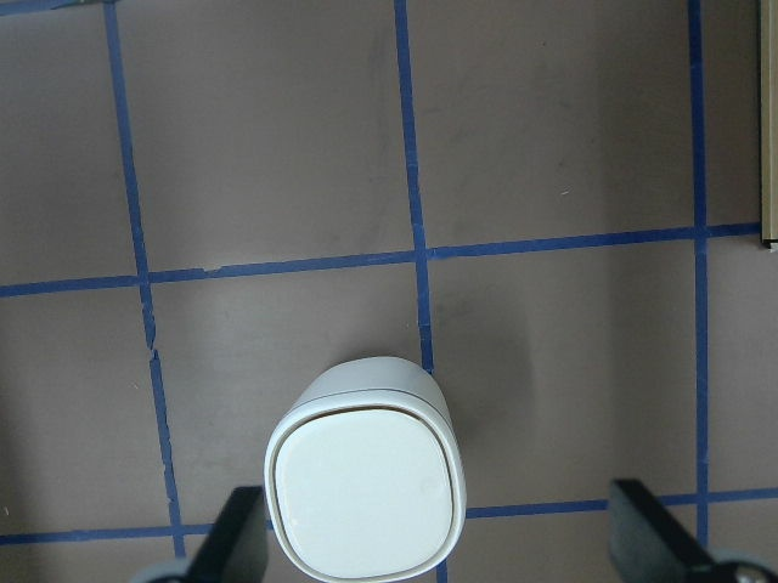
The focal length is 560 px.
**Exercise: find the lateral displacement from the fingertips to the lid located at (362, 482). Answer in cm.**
left by 3.1 cm

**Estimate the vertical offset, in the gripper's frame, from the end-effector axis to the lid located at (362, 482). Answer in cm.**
down by 8.4 cm

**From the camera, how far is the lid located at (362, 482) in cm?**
36.3 cm

